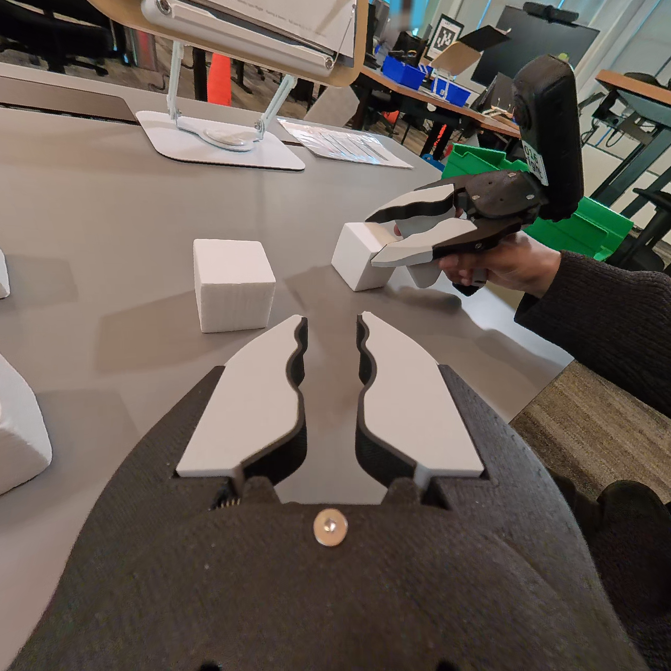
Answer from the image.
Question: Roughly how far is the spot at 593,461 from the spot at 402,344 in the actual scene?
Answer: About 1.645m

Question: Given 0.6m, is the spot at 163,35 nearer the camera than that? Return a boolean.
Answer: True

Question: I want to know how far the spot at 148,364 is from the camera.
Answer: About 0.182m

